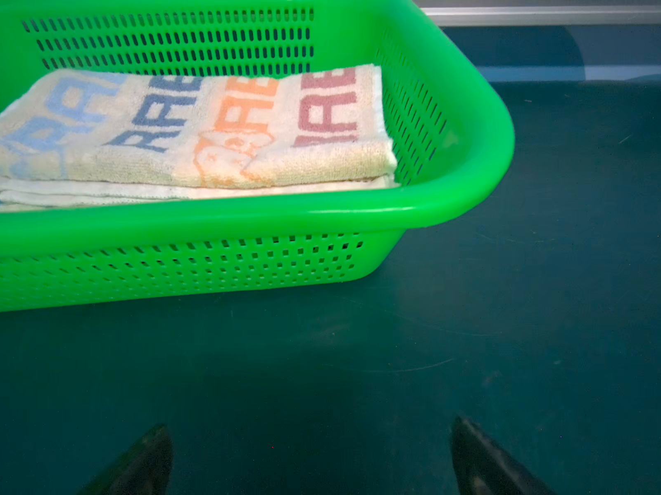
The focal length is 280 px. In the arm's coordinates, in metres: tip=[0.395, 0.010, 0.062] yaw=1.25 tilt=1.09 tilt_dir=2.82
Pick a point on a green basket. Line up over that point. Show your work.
Green basket: pixel (14, 279)
Going straight down, the gripper lands at: (307, 435)
Offset right in the picture ~ -0.147 m
Offset up in the picture ~ 0.061 m
Picture right, in the arm's axes = (cos(yaw), sin(yaw)) = (cos(1.25), sin(1.25)) = (0.315, 0.949)
Picture up, in the arm's axes = (-sin(yaw), cos(yaw)) = (-0.949, 0.315)
Move = offset right * picture right + offset up * picture up = -0.147 * (0.315, 0.949) + 0.061 * (-0.949, 0.315) = (-0.104, -0.120) m
Target = tip + move = (0.395, 0.010) + (-0.104, -0.120) = (0.291, -0.110) m
Distance to move = sqrt((-0.104)**2 + (-0.120)**2) = 0.159 m
Lined up before moving (within 0.02 m)? 0.159 >= 0.02, so no
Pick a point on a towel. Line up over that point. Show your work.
Towel: pixel (212, 133)
Going straight down, the gripper lands at: (307, 435)
Offset right in the picture ~ -0.066 m
Offset up in the picture ~ 0.170 m
Picture right, in the arm's axes = (cos(yaw), sin(yaw)) = (cos(1.25), sin(1.25)) = (0.315, 0.949)
Picture up, in the arm's axes = (-sin(yaw), cos(yaw)) = (-0.949, 0.315)
Move = offset right * picture right + offset up * picture up = -0.066 * (0.315, 0.949) + 0.170 * (-0.949, 0.315) = (-0.182, -0.009) m
Target = tip + move = (0.395, 0.010) + (-0.182, -0.009) = (0.213, 0.001) m
Distance to move = sqrt((-0.182)**2 + (-0.009)**2) = 0.182 m
Lined up before moving (within 0.02 m)? 0.182 >= 0.02, so no
